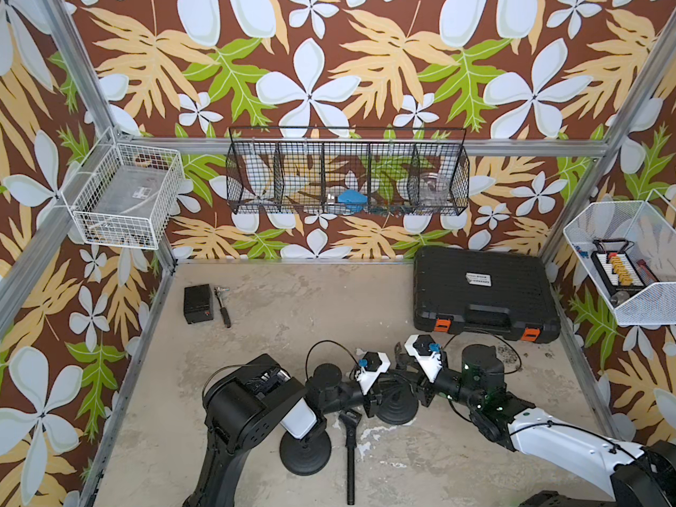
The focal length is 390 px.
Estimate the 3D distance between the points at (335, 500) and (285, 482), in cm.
11.2
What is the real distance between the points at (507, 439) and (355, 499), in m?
0.35
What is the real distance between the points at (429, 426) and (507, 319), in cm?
35.5
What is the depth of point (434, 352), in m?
0.71
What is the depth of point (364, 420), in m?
0.91
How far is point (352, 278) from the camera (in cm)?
119.6
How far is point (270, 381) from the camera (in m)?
0.62
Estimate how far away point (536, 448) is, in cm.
58.5
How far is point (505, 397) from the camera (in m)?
0.69
